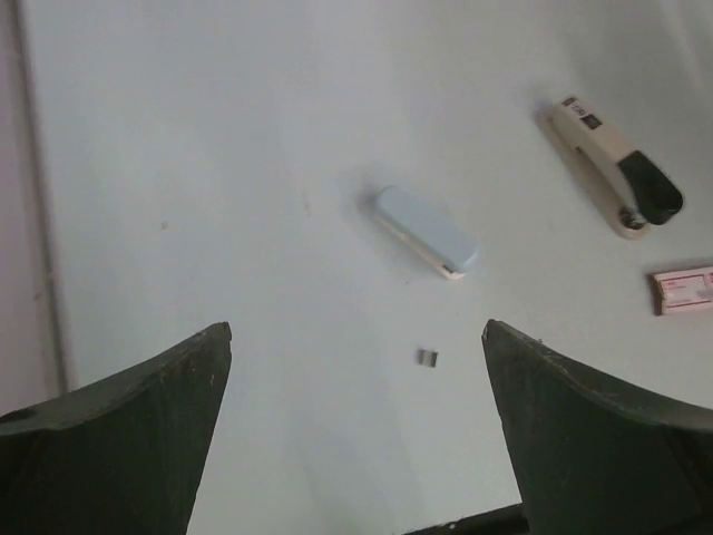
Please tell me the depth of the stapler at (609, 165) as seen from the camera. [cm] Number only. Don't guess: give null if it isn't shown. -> 39.0
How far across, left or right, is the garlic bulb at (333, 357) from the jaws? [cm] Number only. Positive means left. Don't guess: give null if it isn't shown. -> null
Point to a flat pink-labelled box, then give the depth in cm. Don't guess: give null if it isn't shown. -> (681, 290), 40.4cm
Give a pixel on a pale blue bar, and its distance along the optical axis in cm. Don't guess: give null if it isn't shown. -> (427, 231), 37.5cm
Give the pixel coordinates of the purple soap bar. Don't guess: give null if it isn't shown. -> null
